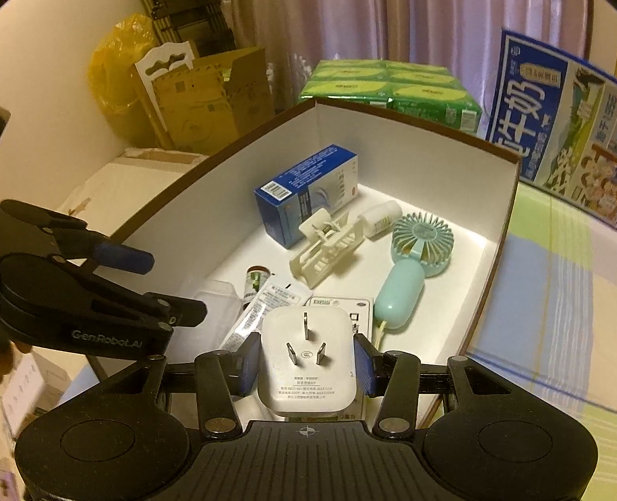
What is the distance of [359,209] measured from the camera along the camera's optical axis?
0.351 meters

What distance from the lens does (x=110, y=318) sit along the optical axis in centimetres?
9.5

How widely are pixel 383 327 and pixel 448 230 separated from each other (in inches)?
4.83

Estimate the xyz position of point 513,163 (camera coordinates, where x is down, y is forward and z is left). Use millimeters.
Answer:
(-86, 224, -194)

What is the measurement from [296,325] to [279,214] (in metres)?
0.166

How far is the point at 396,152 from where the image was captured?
1.021ft

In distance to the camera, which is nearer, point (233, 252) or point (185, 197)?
point (185, 197)

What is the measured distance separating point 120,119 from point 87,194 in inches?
15.74

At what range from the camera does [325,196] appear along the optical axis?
12.45 inches

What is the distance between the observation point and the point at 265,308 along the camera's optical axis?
0.244 meters

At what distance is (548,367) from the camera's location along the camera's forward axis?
0.196 metres

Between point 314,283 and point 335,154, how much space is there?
14.5 cm

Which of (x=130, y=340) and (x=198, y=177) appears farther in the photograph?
(x=198, y=177)

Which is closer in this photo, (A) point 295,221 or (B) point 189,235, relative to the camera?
(B) point 189,235

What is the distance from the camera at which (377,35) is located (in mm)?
1077

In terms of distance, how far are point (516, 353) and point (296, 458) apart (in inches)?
10.38

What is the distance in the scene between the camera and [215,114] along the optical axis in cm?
94.2

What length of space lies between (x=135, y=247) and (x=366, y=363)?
0.207 m

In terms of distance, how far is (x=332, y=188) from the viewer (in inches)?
12.52

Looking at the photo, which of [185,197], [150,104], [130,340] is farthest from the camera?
[150,104]

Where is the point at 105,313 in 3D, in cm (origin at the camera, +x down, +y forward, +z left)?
(2.5, 9.9, 8.4)

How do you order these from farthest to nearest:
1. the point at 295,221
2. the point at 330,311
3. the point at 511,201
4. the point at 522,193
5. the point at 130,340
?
the point at 522,193, the point at 295,221, the point at 511,201, the point at 330,311, the point at 130,340

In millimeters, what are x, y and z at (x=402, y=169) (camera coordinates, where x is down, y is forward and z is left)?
(-95, 321, -107)
